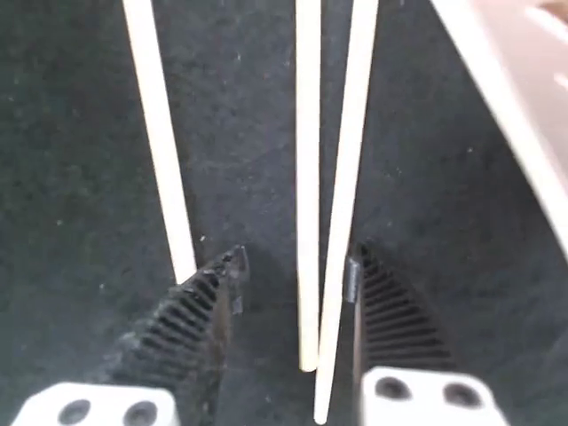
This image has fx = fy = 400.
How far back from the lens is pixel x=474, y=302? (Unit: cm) ~13.4 centimeters
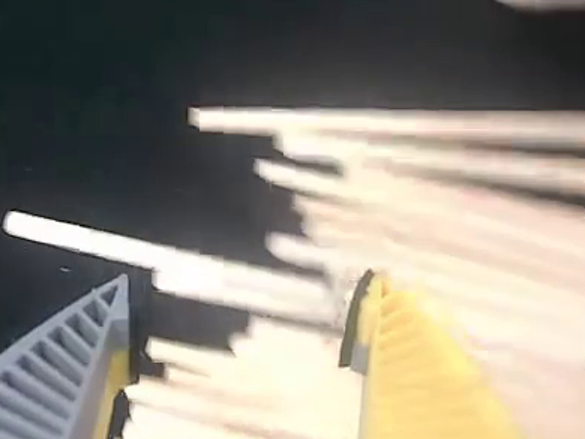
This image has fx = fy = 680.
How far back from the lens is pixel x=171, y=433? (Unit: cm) ~17.3 centimeters
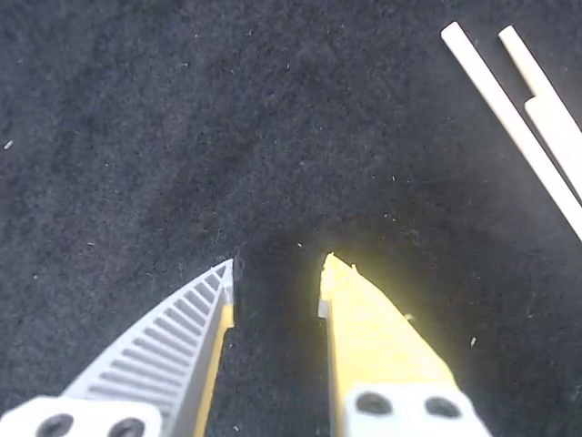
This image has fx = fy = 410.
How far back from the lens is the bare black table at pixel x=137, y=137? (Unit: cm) ~13.6 centimeters
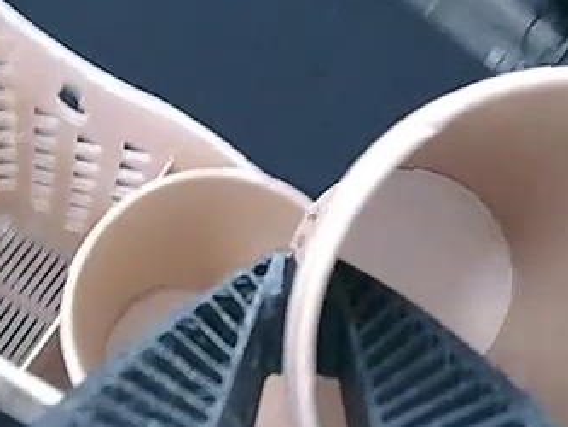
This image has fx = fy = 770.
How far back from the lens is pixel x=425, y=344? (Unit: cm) ~10.4 centimeters
